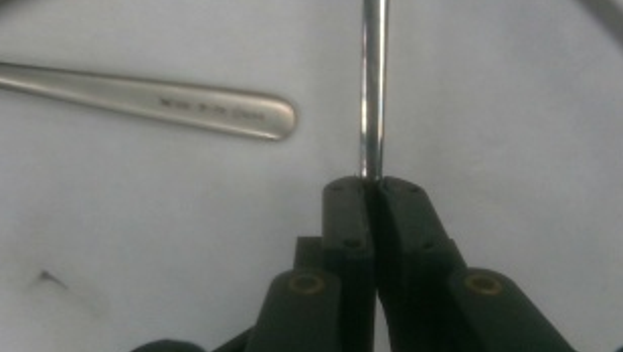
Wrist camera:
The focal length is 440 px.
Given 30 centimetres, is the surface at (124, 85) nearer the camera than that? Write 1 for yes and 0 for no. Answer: 1
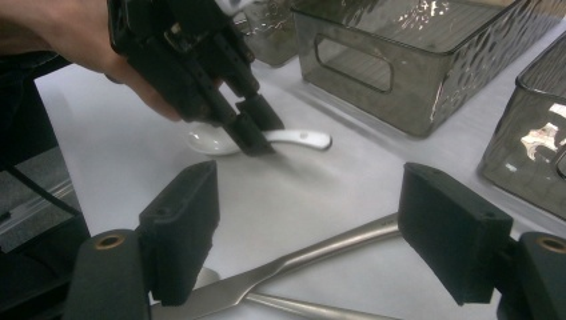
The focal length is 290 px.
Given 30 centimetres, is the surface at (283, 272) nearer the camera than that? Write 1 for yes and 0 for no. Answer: 1
